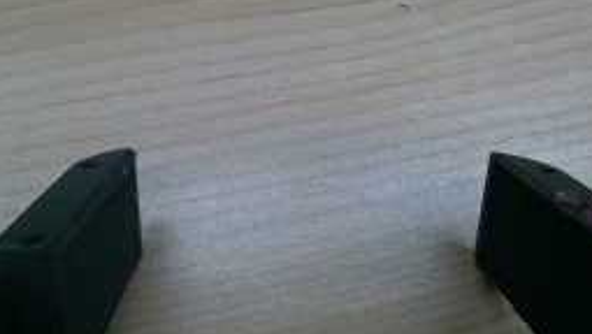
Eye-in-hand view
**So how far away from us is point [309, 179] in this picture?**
11.4 cm

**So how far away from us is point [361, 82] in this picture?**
12.8 cm

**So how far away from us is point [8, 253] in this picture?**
5.9 cm

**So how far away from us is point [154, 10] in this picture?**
13.5 cm

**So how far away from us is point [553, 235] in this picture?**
7.6 cm

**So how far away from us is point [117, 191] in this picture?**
7.8 cm

